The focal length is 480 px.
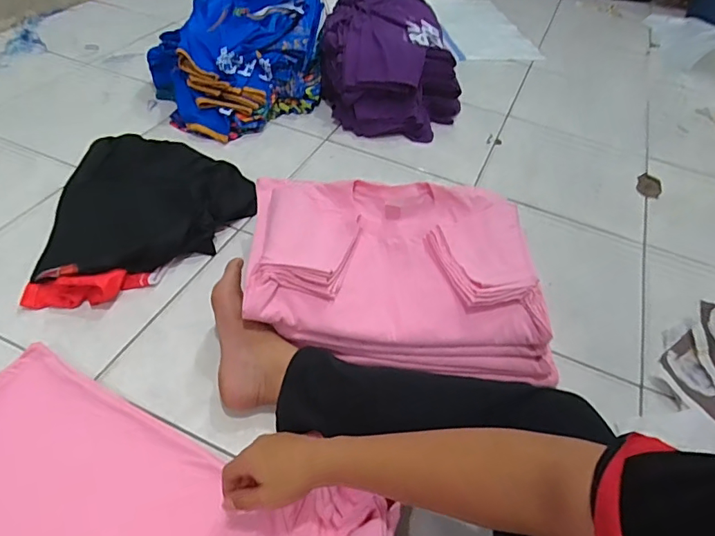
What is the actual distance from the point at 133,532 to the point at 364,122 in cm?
103.9

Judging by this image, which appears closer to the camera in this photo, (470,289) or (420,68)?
(470,289)

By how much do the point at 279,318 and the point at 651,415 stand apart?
633mm

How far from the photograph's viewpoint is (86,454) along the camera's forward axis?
0.658 m

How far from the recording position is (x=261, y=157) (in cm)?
120.7

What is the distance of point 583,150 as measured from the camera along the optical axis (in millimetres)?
1349

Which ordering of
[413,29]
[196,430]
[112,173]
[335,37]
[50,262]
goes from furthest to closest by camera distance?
[413,29] > [335,37] > [112,173] > [50,262] > [196,430]

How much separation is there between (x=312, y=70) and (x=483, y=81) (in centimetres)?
53.8

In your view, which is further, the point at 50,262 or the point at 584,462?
the point at 50,262

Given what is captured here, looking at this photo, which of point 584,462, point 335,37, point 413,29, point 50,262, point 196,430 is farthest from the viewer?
point 413,29

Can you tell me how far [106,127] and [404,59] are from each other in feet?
2.629

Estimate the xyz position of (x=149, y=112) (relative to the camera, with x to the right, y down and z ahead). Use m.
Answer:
(-0.571, -0.427, 1.317)

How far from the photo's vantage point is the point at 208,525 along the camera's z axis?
0.614 metres

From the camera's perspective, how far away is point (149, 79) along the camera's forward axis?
1.422 m

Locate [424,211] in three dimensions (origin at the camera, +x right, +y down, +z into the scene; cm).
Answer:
(12.6, -10.7, 89.9)

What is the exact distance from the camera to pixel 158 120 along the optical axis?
1296mm

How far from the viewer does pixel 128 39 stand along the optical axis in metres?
1.585

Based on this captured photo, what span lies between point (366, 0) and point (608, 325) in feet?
4.277

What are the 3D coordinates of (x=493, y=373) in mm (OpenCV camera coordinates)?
(219, 170, 776)

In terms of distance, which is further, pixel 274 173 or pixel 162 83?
pixel 162 83

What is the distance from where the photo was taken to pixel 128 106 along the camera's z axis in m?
1.317

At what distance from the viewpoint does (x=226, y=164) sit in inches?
44.34

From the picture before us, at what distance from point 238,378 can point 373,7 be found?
4.689 ft
